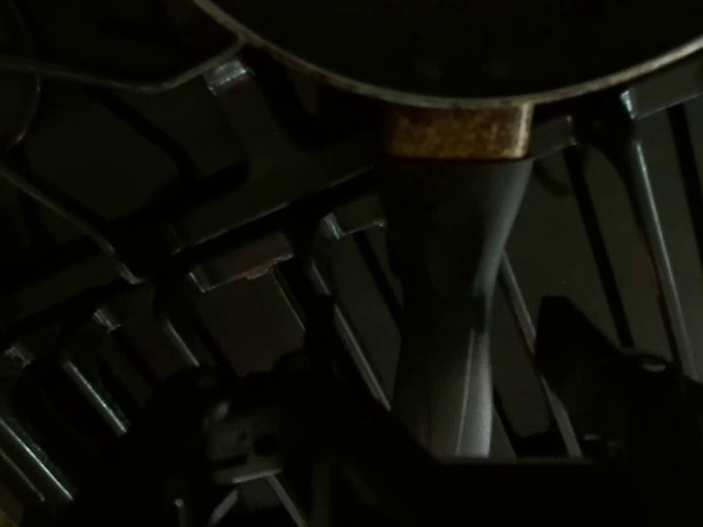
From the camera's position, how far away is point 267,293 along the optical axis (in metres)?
0.256

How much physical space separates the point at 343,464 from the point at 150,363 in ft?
0.736

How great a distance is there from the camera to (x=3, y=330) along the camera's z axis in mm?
263

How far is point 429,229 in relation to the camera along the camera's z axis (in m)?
0.163

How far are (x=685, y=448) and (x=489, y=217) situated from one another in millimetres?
82

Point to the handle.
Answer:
(451, 362)

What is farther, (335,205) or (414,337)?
(335,205)

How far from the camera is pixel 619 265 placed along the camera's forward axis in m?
0.322

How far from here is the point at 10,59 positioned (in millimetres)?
181

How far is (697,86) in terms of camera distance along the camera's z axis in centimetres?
20.7

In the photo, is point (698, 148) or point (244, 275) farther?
point (698, 148)

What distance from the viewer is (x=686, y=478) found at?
0.279 feet

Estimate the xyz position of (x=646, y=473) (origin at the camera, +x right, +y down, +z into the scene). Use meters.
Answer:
(0.043, 0.030, 0.086)

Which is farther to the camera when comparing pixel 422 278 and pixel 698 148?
pixel 698 148

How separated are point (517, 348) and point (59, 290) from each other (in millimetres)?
242

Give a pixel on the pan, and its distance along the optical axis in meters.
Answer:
[482, 35], 0.159 meters

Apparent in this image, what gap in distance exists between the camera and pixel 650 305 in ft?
1.087

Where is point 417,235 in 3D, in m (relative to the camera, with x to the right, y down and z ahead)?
(0.018, -0.008, 0.165)

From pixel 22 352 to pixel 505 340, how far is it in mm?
250
